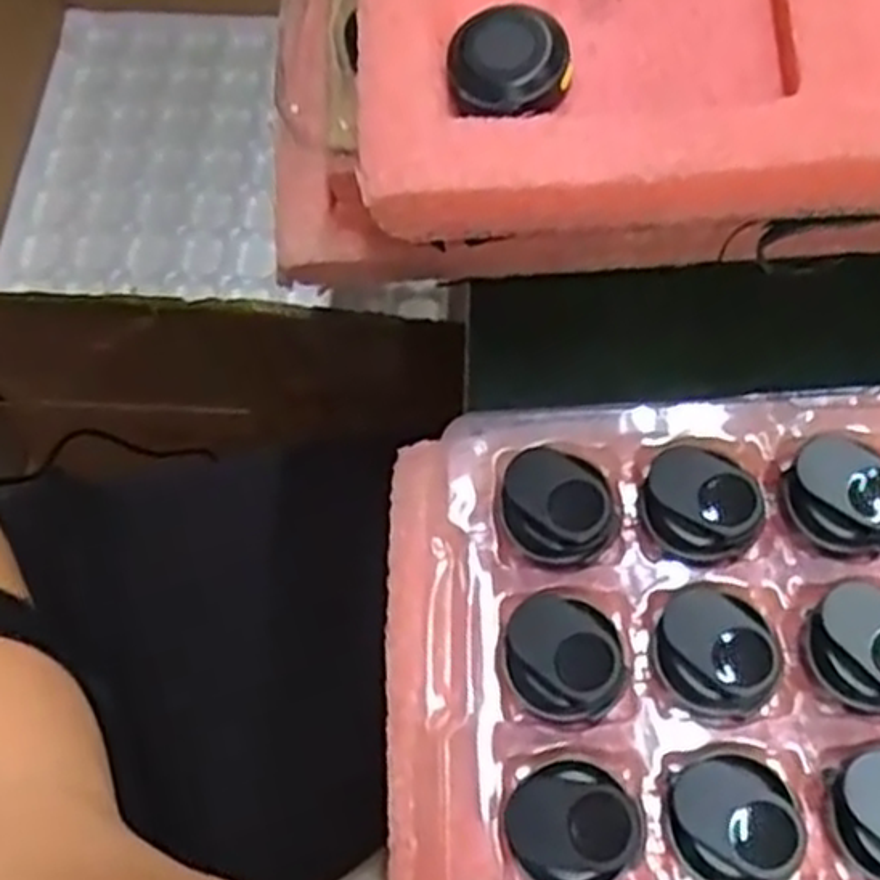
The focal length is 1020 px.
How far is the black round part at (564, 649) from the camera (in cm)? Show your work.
Edge pixels: (558, 594), (558, 723)
True span ≈ 3.0 cm
Apparent span = 723 - 594 = 129 px
Distance from the camera = focal length * true span / apparent span = 1020 * 3.0 / 129 = 23.7 cm
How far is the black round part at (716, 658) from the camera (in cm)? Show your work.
Edge pixels: (711, 584), (711, 717)
True span ≈ 3.2 cm
Apparent span = 717 - 584 = 133 px
Distance from the camera = focal length * true span / apparent span = 1020 * 3.2 / 133 = 24.5 cm
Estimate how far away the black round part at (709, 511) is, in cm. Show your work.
Edge pixels: (639, 506), (765, 506)
True span ≈ 3.2 cm
Apparent span = 765 - 639 = 126 px
Distance from the camera = focal length * true span / apparent span = 1020 * 3.2 / 126 = 25.9 cm
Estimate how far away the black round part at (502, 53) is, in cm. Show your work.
Edge pixels: (446, 60), (571, 60)
True span ≈ 3.0 cm
Apparent span = 571 - 446 = 125 px
Distance from the camera = focal length * true span / apparent span = 1020 * 3.0 / 125 = 24.5 cm
